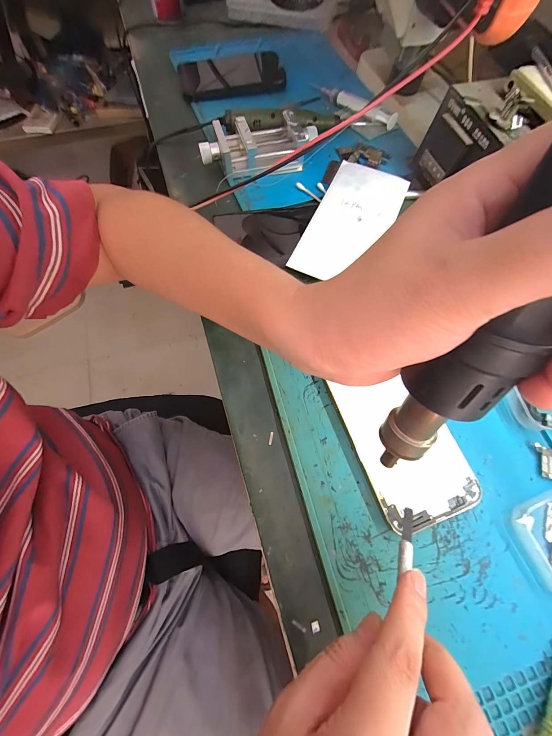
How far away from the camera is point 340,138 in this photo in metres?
0.342

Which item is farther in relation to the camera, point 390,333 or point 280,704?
point 280,704

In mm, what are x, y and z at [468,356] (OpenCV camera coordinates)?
(69, -5, 100)

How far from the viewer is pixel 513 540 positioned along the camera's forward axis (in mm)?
212

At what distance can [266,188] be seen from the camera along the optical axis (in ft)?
1.035

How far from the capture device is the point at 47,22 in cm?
62.3

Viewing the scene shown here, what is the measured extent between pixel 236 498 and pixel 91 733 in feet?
0.833

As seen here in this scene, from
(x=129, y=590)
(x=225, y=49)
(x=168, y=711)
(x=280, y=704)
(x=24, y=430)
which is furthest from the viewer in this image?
(x=225, y=49)

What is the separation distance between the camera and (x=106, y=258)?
224 mm

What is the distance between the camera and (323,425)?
0.233 meters

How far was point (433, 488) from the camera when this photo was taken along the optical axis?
0.216 metres

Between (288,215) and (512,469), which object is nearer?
(512,469)

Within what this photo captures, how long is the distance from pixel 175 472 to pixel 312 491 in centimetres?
25.1

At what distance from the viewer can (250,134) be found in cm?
31.0

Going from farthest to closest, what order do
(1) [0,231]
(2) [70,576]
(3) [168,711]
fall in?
(3) [168,711], (2) [70,576], (1) [0,231]

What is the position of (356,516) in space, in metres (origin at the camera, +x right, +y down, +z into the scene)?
(0.059, 0.110, 0.212)

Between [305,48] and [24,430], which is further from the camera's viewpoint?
[305,48]

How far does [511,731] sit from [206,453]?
35.2 centimetres

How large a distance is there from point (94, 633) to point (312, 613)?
210 millimetres

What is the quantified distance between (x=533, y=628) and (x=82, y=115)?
1129mm

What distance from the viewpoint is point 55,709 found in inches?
9.44

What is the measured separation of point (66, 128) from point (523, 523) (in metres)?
1.135

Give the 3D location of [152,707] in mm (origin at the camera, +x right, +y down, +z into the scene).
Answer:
(-146, 399, 343)
